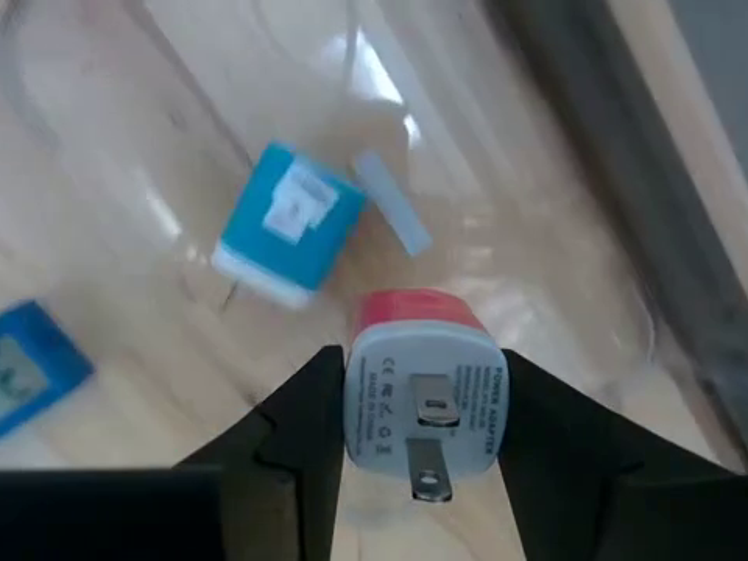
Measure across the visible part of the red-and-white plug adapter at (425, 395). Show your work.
Actual size ≈ 2.9 cm
Opposite edges: (344, 391), (506, 399)
Size in the image = sqrt((506 - 344)^2 + (399 - 391)^2) = 162 px
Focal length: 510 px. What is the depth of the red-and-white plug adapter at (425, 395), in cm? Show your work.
Distance = focal length * actual size / size in the image = 510 * 2.9 / 162 = 9.1 cm
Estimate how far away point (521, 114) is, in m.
0.166
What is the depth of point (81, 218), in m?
0.174
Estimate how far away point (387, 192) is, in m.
0.172
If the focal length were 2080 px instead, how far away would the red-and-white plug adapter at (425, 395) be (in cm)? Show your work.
Distance = focal length * actual size / size in the image = 2080 * 2.9 / 162 = 37.2 cm
